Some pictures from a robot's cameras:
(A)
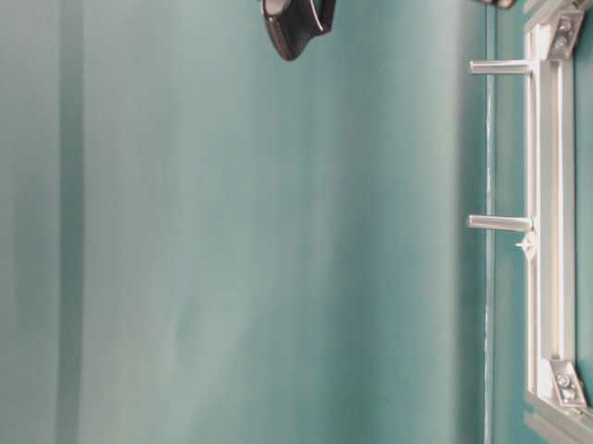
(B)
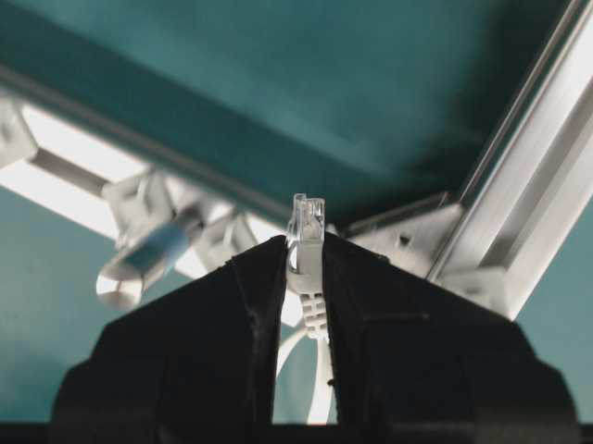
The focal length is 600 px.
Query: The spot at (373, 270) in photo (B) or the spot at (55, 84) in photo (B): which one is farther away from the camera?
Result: That's the spot at (55, 84) in photo (B).
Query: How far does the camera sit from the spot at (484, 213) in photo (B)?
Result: 7.3 in.
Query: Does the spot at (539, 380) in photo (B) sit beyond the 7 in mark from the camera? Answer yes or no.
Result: No.
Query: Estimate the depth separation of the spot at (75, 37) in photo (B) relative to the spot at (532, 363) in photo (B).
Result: 5.7 in, approximately.
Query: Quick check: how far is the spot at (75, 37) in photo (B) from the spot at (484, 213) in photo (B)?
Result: Around 6.1 in, point to point.
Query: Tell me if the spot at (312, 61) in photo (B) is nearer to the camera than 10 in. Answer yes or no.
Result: Yes.
